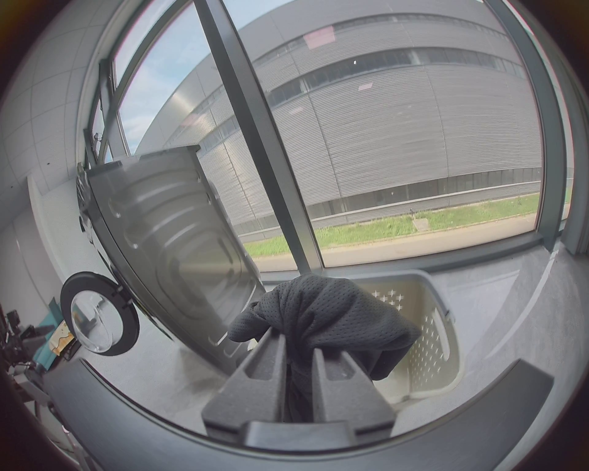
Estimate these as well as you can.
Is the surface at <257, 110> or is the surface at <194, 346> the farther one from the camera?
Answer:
the surface at <257, 110>
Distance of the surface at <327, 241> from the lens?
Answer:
769 mm
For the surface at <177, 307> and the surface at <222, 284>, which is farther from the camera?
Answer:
the surface at <222, 284>
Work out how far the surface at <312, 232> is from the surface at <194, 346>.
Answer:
658 mm
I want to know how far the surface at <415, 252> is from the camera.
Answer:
632 mm
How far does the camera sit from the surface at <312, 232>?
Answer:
778 mm
